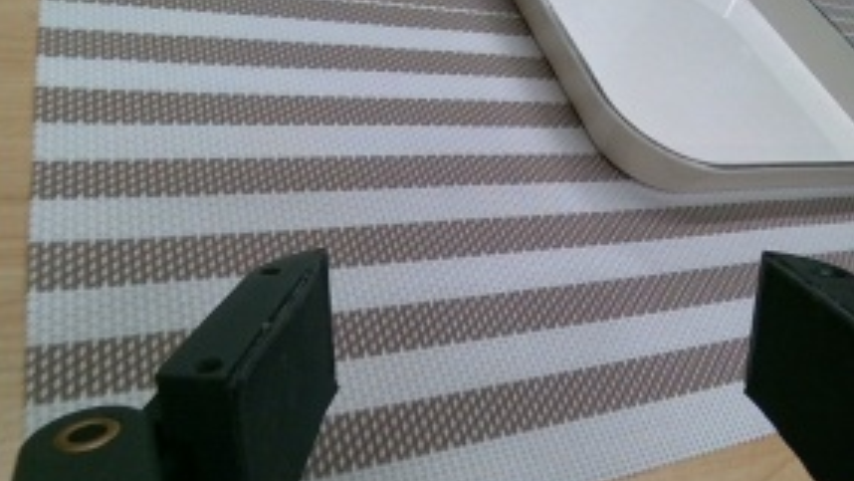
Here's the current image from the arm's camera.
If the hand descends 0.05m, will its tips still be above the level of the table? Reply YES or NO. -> NO
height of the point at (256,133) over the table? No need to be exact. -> Its height is 0.00m.
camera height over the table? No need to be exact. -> The camera is at 0.12m.
